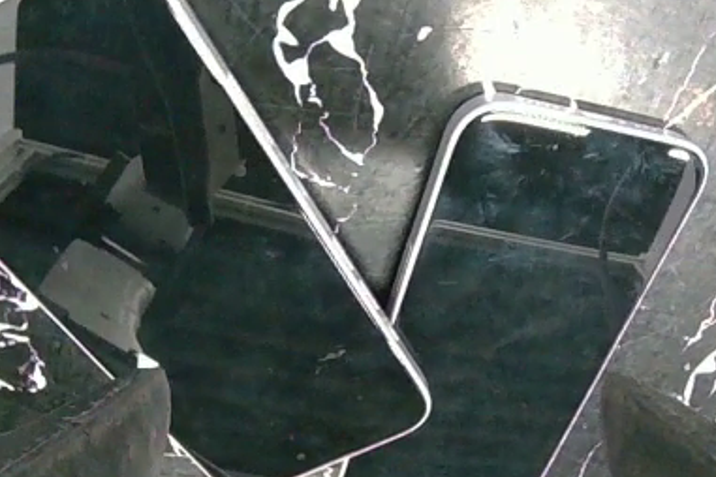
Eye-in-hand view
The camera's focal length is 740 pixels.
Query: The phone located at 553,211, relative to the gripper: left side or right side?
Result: Going by the photo, right.
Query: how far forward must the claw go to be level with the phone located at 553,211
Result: Close to 5.8 cm.
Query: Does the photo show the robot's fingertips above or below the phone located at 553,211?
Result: In the photo, the robot's fingertips are below the phone located at 553,211.
